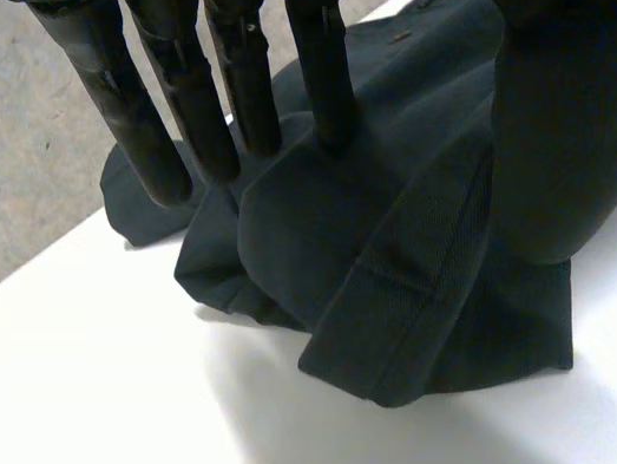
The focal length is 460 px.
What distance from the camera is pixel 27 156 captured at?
57.4 centimetres

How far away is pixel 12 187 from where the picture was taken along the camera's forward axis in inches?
22.58

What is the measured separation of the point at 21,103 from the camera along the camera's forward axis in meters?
0.56

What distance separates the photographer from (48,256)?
22.22 inches

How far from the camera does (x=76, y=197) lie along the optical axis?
610 millimetres

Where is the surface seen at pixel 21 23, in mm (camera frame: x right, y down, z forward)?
(-335, -245, 543)

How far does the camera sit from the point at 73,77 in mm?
580

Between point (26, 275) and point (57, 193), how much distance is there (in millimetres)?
114

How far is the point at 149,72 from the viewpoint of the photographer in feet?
2.03

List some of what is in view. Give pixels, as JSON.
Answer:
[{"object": "cloth", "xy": [408, 268]}]

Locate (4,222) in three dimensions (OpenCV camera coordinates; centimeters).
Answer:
(-37.9, -1.2, 57.6)

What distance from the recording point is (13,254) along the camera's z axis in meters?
0.59
